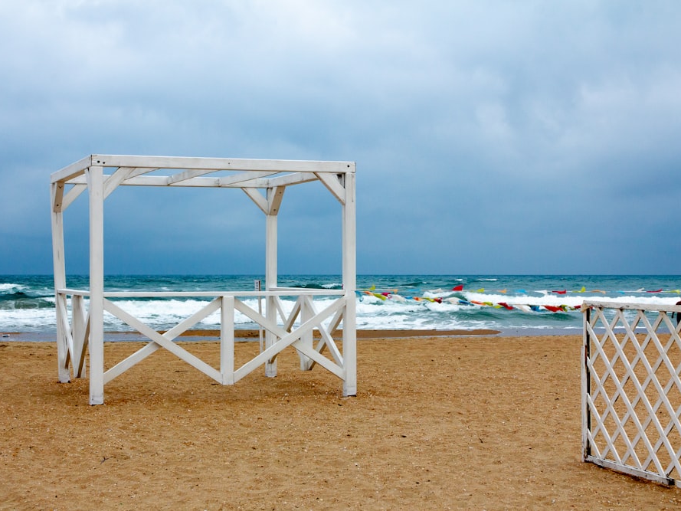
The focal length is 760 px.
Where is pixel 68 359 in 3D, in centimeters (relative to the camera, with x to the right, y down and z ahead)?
(-346, 132, 962)

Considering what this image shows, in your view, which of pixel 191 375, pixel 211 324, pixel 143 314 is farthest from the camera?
pixel 143 314

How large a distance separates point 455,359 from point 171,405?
5547 mm

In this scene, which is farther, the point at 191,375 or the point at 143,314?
the point at 143,314

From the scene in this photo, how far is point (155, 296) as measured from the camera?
27.0 ft

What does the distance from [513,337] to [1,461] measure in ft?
41.8

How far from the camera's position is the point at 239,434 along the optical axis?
266 inches

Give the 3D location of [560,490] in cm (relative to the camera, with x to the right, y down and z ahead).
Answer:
(144, 155, 502)

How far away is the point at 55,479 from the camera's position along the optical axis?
5.33 meters

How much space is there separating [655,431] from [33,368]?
8.58m

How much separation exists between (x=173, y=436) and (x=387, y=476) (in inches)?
87.2

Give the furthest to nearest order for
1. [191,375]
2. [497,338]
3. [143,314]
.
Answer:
[143,314]
[497,338]
[191,375]

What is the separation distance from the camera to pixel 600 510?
4621mm

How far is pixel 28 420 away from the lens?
7.27 meters

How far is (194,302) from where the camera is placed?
3419 centimetres

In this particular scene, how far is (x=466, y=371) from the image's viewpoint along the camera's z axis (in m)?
10.9

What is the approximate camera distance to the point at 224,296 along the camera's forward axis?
8.31m

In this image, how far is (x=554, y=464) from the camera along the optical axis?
18.6 feet

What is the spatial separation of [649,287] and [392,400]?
2210 inches

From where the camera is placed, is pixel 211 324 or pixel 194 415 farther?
pixel 211 324

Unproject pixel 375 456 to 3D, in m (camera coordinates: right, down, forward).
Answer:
(0.28, 1.57, 5.95)

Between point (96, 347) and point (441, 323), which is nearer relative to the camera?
point (96, 347)

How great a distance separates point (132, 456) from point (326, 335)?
3634 mm
